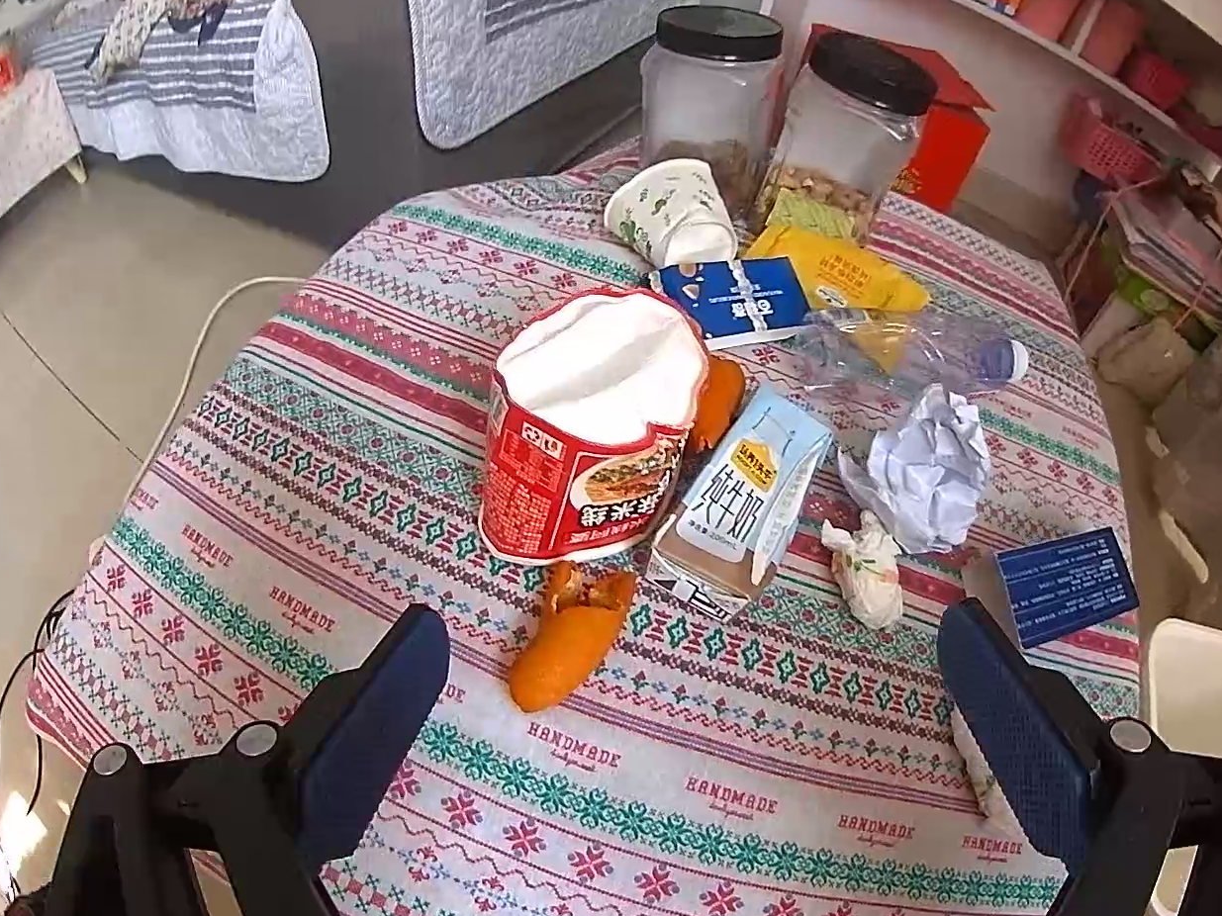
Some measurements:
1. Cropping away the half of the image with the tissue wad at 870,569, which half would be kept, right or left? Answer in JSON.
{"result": "left"}
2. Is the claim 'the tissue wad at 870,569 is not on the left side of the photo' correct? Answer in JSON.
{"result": "yes"}
